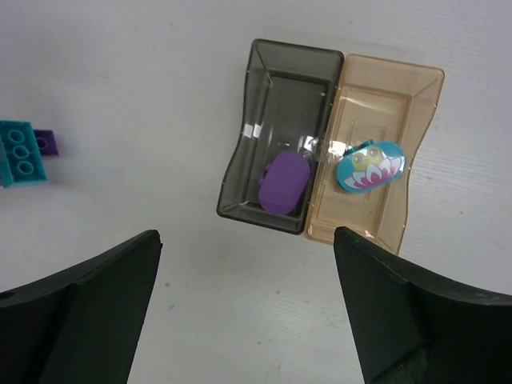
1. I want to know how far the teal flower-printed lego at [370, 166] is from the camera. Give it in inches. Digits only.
11.3
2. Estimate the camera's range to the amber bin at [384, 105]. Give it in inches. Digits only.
12.4
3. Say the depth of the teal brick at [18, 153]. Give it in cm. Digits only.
32.1
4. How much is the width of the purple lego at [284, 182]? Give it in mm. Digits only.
39
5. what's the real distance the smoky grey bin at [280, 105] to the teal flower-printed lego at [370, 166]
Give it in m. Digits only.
0.113
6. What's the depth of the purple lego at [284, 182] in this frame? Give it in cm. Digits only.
30.2
